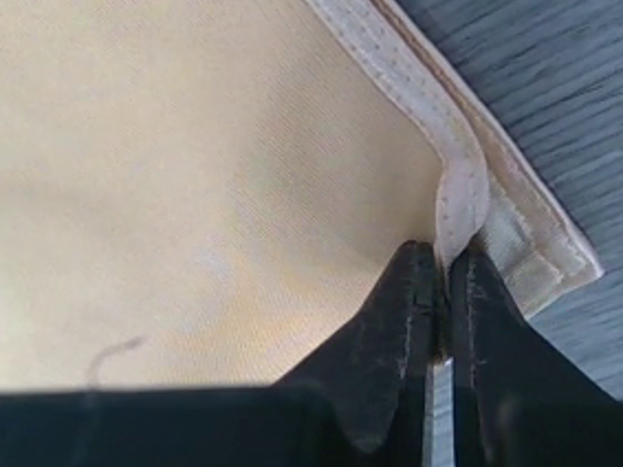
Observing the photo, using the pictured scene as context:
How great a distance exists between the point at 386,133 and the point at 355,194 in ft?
0.04

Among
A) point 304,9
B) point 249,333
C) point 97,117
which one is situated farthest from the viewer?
point 249,333

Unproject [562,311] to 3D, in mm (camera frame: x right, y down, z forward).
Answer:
(45, 14, 150)

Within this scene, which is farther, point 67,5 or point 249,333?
point 249,333

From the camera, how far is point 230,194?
15.5 cm

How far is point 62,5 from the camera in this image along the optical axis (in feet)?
0.47

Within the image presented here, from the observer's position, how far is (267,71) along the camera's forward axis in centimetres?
13.9

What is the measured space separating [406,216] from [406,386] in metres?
0.06

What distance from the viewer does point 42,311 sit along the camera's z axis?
18.6cm

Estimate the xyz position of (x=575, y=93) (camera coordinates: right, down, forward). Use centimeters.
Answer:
(4.1, -2.2, 12.8)

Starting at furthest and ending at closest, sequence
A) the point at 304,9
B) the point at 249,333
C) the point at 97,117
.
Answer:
the point at 249,333, the point at 97,117, the point at 304,9

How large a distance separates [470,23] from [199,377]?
0.10 meters

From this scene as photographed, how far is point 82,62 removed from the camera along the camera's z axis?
0.482ft

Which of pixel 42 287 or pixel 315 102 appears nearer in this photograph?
pixel 315 102

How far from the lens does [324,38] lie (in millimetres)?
133

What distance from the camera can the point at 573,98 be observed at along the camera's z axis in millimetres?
128

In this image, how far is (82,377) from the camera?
0.19 m

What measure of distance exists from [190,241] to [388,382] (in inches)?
3.21

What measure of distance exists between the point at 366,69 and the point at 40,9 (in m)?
0.05

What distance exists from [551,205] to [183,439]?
11.0cm

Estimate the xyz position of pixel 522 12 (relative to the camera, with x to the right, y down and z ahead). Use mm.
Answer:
(31, -33, 123)

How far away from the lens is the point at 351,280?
15.8cm

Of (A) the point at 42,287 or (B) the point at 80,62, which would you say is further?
(A) the point at 42,287
